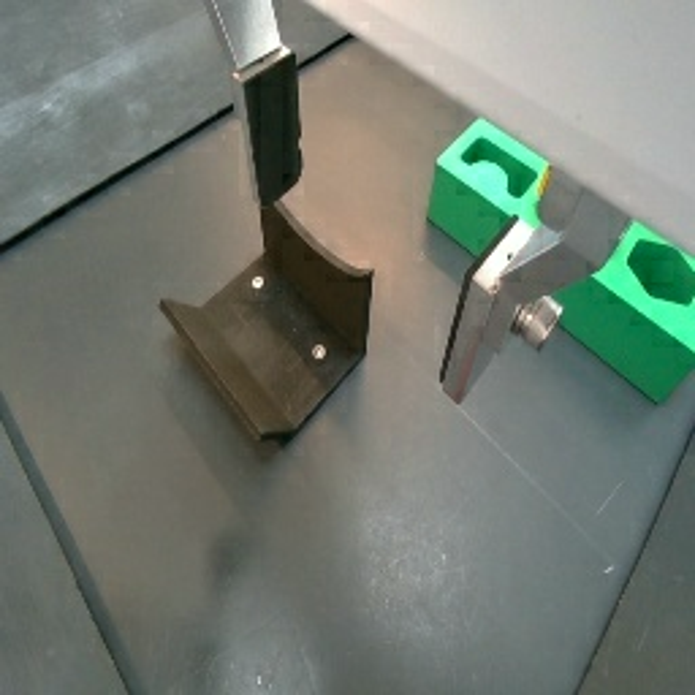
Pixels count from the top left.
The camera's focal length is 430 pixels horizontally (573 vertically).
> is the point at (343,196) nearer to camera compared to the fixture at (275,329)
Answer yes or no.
No.
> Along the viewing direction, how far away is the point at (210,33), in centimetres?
47.3 cm.
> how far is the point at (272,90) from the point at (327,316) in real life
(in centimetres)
20.4 cm.
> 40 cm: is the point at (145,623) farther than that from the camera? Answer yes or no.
No.
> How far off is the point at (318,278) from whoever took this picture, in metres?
0.330 m.
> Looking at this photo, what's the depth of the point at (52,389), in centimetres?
32.5 cm.
